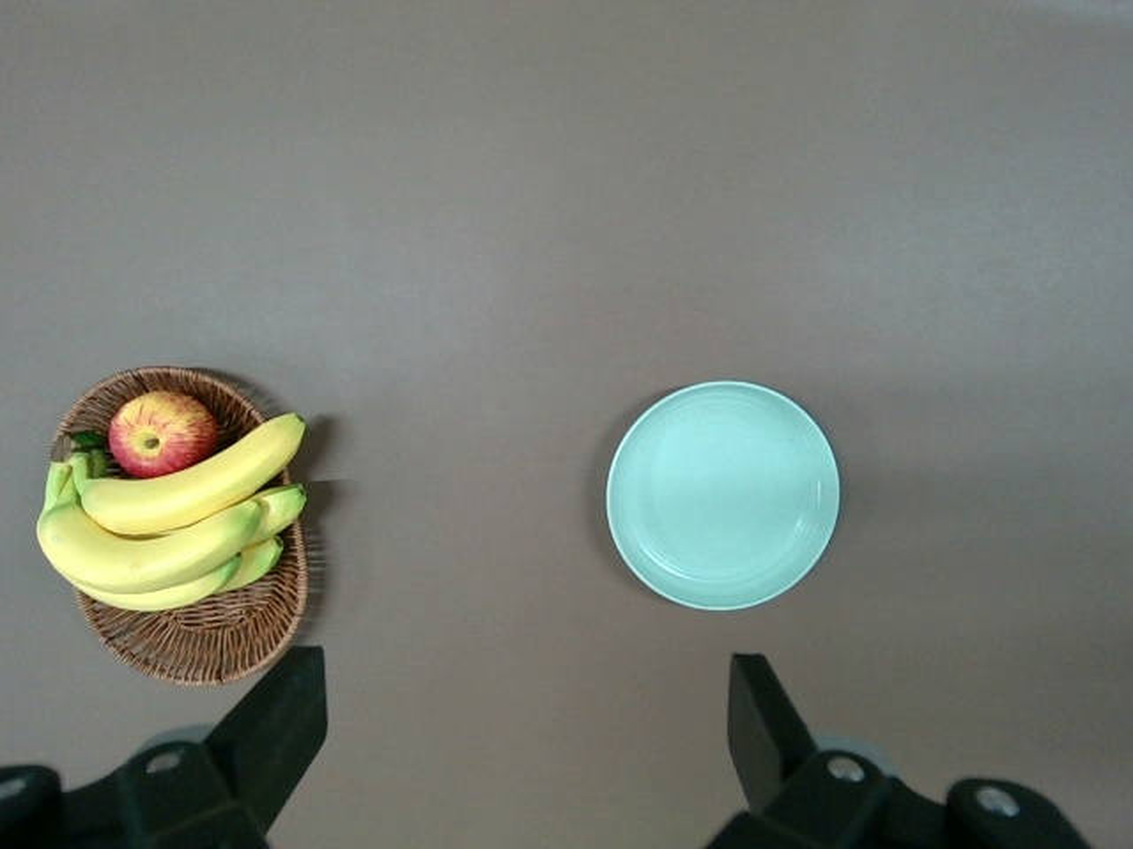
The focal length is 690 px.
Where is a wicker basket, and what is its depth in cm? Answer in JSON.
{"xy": [197, 644], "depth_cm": 61.3}
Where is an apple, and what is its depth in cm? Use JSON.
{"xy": [160, 432], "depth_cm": 53.3}
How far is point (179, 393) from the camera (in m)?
0.55
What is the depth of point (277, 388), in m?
0.60
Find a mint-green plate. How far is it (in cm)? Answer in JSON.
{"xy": [723, 494], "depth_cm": 60.3}
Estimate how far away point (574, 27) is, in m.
0.56
